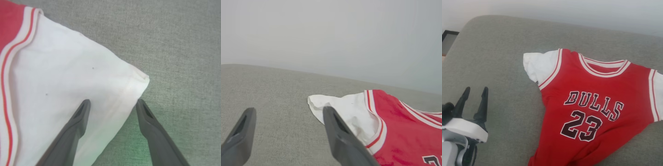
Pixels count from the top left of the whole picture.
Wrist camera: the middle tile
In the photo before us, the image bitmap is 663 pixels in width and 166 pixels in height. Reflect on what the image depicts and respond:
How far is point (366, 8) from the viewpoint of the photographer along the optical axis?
1.774 feet

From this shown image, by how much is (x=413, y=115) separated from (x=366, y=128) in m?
0.112

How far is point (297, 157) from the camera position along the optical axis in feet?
0.768

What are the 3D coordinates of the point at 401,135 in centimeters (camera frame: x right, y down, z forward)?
(11.3, 8.7, 31.2)

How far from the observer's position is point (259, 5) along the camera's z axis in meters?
0.478

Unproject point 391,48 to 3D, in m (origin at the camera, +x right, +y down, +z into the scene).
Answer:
(0.193, -0.115, 0.622)

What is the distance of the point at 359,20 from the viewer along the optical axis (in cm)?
55.6

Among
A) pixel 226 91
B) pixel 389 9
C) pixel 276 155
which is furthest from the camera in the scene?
pixel 389 9

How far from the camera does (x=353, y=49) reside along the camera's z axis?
602 mm

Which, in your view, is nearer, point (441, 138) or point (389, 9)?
point (441, 138)

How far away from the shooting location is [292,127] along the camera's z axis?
27.8 cm

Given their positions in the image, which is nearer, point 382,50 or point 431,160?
point 431,160

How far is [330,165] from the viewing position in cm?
23.7

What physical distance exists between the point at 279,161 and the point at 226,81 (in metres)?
0.249

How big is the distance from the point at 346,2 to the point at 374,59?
0.720 ft

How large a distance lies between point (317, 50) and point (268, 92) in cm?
28.3

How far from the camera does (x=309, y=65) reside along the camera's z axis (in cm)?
60.8

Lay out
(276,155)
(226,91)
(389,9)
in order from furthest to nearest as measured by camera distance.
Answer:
(389,9) → (226,91) → (276,155)

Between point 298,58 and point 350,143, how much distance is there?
1.766 feet

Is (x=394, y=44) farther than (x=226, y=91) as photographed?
Yes

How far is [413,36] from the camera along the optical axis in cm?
61.1

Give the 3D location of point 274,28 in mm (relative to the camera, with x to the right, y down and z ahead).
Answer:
(-182, -177, 522)

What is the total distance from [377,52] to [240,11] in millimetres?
465
